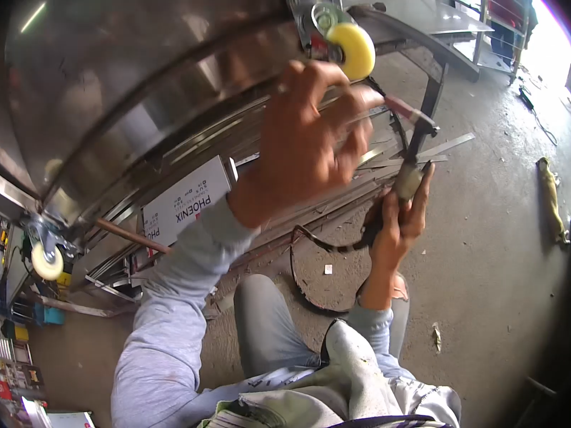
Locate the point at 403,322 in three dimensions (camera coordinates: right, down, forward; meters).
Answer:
(0.319, 0.288, 0.471)

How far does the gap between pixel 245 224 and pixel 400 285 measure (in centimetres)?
48.4

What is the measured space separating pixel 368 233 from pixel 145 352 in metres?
0.365

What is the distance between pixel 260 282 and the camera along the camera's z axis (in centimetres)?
61.5

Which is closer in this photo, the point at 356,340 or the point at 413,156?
the point at 356,340

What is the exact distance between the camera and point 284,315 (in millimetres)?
581

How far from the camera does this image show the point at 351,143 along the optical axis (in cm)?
19.7

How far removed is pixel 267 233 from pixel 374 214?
69.7 centimetres

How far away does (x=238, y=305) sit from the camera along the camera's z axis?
23.15 inches

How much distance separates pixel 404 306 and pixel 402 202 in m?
0.353

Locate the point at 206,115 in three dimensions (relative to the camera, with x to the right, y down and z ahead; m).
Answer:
(-0.106, -0.134, 0.264)

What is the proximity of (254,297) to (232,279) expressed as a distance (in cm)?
44.3

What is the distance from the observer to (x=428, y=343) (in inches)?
25.58

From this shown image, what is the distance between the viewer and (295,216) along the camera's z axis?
994mm

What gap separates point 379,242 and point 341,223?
648mm

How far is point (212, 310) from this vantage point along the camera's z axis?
2.934ft

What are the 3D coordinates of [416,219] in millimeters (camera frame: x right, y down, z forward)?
(191, 9, 280)

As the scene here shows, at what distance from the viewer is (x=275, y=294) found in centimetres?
60.9

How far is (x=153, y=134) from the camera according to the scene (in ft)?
0.906
